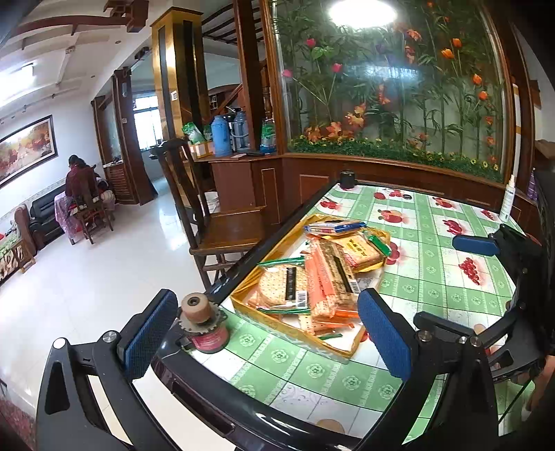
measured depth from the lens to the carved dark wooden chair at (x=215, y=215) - 4 ft.
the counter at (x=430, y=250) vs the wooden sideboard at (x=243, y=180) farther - The wooden sideboard.
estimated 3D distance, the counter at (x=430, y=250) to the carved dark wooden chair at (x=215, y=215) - 4 ft.
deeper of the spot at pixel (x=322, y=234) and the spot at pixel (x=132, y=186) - The spot at pixel (x=132, y=186).
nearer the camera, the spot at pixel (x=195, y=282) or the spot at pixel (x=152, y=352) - The spot at pixel (x=152, y=352).
